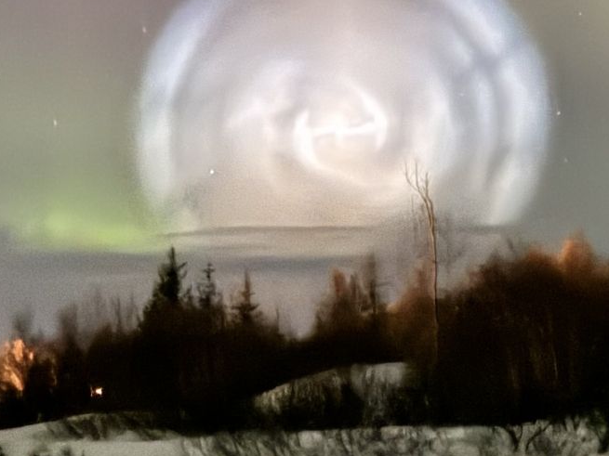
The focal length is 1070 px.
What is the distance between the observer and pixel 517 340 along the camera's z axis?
1537cm

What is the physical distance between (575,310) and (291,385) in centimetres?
513

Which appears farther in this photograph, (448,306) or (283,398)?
(448,306)

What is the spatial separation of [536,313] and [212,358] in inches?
210

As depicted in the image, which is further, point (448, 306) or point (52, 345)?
point (448, 306)

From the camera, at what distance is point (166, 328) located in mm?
13960

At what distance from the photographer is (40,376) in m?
13.7

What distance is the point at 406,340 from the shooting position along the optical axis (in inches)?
646

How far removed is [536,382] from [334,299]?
3272 millimetres

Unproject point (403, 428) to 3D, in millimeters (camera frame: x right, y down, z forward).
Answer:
(1240, 2507, 13490)

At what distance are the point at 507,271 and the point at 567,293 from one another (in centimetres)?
138

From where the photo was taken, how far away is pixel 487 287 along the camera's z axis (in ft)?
57.9

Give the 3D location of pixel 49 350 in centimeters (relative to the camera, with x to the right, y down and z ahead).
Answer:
(-317, 153, 1370)

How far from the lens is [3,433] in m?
13.7

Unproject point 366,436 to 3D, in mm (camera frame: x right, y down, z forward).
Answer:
(735, 2436, 12615)

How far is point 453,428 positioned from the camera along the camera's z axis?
13948mm

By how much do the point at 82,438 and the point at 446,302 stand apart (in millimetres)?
6574

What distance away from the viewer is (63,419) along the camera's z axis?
43.9 feet

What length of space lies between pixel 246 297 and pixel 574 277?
6.59 meters

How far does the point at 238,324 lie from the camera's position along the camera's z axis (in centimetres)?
1402
